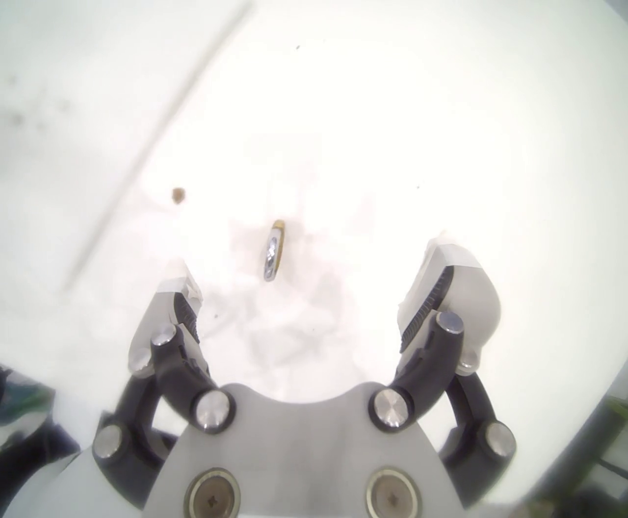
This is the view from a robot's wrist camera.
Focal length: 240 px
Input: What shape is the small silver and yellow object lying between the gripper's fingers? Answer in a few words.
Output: Narrow and elongated
Input: Estimate depth: the surface at (x=109, y=223).
Output: 194 mm
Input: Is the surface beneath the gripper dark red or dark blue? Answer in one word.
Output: White
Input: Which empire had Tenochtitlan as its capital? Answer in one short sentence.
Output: Tenochtitlan was the capital of the Aztec Empire.
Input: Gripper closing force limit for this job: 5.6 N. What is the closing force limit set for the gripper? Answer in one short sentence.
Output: The closing force limit is 5.6 N.
Input: depth from camera for the surface at (x=81, y=19)
Output: 160 mm
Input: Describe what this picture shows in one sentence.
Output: An open two-fingered gripper is above a white surface with a small silver and yellow object and a tiny brown bit on it.
Input: With the spot at pixel (x=273, y=250) as zero, what's the depth of the surface at (x=445, y=24)?
Output: 32 mm
